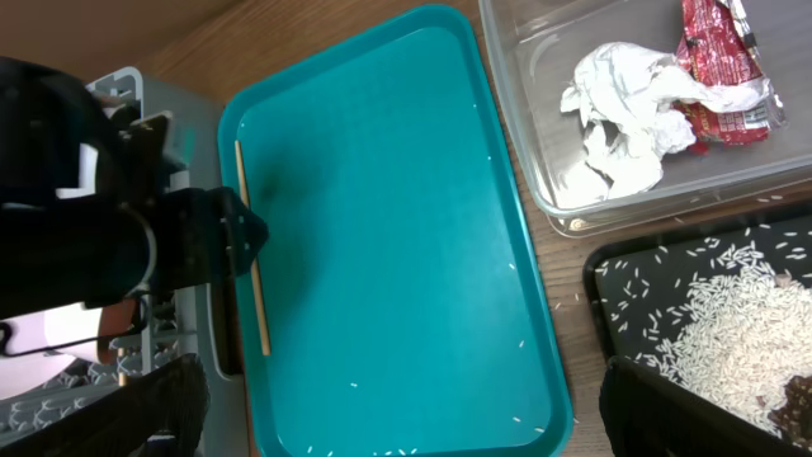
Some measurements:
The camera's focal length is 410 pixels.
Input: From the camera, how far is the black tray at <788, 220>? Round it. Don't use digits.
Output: twenty-eight centimetres
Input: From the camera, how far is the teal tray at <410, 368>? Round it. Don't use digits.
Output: thirty-seven centimetres
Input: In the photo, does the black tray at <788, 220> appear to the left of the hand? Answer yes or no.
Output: no
